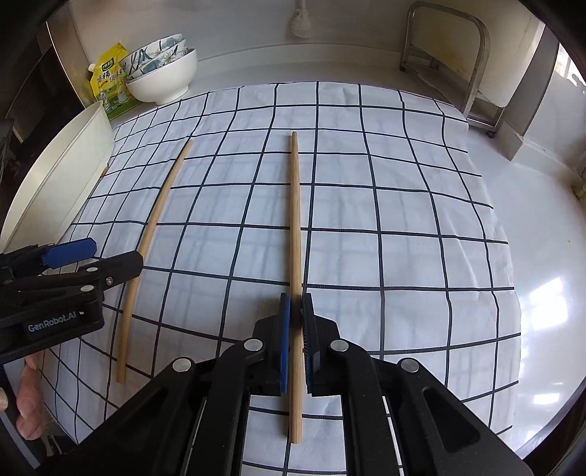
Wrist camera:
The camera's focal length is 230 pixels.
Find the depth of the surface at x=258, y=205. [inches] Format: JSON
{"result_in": 6.4}
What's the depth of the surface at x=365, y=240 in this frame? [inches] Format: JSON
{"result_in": 5.6}
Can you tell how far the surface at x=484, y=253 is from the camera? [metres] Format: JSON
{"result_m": 0.128}
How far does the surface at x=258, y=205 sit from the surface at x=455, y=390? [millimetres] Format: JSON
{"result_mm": 188}
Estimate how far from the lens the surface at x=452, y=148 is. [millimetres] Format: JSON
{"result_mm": 182}
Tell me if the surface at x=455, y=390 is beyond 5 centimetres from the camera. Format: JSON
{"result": true}
